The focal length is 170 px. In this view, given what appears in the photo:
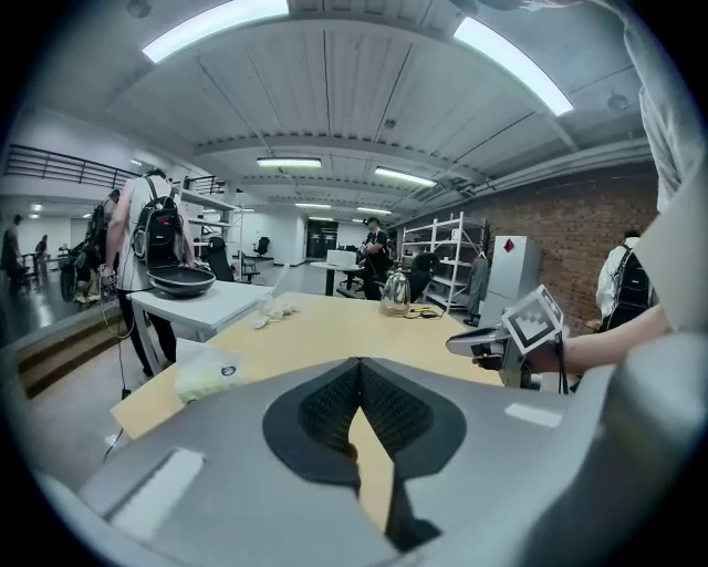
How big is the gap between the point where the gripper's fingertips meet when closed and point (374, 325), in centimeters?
61.1

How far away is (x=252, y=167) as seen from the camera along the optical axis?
120.32 inches

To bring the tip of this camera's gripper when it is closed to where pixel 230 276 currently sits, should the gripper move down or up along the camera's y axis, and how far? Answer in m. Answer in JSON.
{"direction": "up", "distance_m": 0.084}

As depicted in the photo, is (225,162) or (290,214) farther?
(290,214)

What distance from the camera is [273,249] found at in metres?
4.995

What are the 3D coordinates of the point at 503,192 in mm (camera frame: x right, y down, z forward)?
(2655, -1573, 2233)

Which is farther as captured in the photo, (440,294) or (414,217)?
(414,217)

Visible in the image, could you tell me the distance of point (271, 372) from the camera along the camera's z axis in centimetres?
35.2

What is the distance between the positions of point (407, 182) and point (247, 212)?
496.8cm

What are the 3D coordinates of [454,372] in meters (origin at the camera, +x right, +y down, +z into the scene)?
(0.278, 0.270, 0.403)

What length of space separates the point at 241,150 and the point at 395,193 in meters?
3.637

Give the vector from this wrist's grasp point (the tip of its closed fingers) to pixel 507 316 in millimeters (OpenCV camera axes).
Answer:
(210, 1, 82)

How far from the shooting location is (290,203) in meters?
4.698

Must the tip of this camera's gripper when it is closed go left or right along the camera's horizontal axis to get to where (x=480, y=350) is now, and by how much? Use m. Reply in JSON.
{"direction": "right", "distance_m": 0.195}

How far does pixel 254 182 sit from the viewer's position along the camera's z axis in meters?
3.644

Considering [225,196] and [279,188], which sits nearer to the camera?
[225,196]

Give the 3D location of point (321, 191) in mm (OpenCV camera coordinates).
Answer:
(-1045, -2557, 4466)

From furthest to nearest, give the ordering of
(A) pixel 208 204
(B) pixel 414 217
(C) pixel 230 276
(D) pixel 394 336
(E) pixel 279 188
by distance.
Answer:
(B) pixel 414 217, (E) pixel 279 188, (A) pixel 208 204, (C) pixel 230 276, (D) pixel 394 336

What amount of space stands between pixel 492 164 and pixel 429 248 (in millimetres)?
2448

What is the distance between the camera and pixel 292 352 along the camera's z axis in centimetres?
44.6

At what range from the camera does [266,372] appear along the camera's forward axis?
349 mm

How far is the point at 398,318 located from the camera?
31.18 inches

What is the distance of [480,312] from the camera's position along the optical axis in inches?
93.33

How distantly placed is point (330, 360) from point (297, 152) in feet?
11.292

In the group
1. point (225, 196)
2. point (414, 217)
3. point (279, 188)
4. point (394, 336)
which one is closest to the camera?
point (394, 336)

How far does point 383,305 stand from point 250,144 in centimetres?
322.0

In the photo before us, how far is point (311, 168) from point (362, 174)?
1.173m
